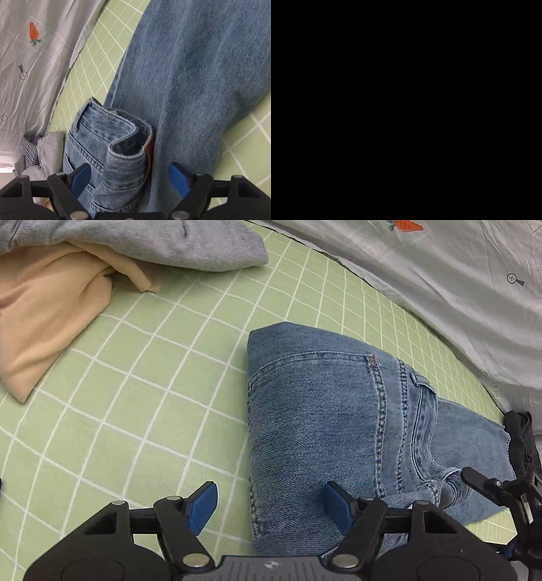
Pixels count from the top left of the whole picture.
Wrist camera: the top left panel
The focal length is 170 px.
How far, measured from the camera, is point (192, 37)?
0.170 m

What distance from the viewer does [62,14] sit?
1.276ft

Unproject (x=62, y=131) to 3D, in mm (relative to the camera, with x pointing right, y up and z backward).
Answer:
(-204, -56, -450)

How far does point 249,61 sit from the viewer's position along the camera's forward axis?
0.131 meters

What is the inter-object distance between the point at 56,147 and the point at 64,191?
0.405m

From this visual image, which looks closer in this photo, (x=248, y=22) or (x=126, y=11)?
(x=248, y=22)

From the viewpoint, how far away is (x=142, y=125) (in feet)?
0.562

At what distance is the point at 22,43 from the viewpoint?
1.291 ft

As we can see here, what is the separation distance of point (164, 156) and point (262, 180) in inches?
3.94

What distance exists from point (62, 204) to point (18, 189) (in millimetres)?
34

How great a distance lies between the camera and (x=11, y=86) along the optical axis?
0.456 meters

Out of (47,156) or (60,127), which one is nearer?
(47,156)

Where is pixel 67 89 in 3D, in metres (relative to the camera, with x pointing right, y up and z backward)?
(-0.205, 0.065, -0.493)

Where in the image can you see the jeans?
(209,55)

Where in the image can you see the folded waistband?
(113,148)

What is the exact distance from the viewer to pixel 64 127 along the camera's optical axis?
473 mm

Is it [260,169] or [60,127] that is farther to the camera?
[60,127]

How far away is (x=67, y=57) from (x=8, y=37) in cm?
19.8

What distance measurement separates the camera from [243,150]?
0.138 m
